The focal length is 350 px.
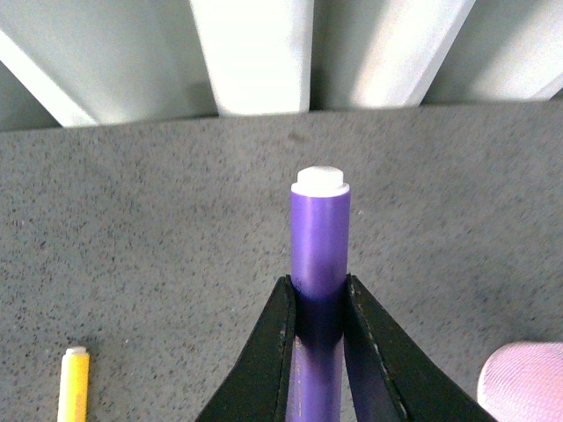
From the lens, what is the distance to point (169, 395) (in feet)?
0.763

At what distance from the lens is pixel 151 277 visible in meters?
0.264

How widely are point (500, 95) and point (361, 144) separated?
0.156 meters

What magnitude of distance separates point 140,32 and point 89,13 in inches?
1.54

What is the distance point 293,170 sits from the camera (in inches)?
11.93

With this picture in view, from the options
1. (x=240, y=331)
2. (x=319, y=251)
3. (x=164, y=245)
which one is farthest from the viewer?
(x=164, y=245)

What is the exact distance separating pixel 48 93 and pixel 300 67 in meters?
0.202

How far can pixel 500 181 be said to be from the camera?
30.3 cm

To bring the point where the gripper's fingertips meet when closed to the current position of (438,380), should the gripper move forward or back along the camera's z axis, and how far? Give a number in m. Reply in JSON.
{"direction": "back", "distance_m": 0.038}

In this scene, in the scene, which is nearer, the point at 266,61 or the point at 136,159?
the point at 266,61

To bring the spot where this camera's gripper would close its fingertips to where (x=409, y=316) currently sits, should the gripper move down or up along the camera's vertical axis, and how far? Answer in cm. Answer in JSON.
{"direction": "down", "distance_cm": 5.2}

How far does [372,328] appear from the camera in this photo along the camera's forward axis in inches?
3.03

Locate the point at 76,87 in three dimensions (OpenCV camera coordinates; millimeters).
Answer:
(-155, -97, 262)

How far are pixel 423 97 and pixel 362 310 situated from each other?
309 mm

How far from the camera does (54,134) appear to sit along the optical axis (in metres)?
0.313

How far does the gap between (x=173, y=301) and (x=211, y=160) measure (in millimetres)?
122

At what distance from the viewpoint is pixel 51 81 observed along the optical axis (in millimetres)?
254

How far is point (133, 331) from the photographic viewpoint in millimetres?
248

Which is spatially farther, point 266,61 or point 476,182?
point 476,182

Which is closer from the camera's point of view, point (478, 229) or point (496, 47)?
point (478, 229)

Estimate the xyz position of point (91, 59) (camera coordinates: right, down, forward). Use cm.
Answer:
(-13.5, -11.2, 24.8)

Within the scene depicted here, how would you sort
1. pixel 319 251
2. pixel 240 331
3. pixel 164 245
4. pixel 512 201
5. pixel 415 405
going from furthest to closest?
pixel 512 201
pixel 164 245
pixel 240 331
pixel 319 251
pixel 415 405

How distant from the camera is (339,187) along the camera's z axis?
3.48 inches

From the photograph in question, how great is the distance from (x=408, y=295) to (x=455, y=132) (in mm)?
164

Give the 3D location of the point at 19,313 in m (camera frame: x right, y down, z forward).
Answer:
(-0.189, 0.070, 0.252)

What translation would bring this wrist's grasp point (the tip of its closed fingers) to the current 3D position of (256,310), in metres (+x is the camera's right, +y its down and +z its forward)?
(-0.027, 0.047, 0.153)

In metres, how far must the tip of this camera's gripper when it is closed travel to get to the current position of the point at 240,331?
0.163
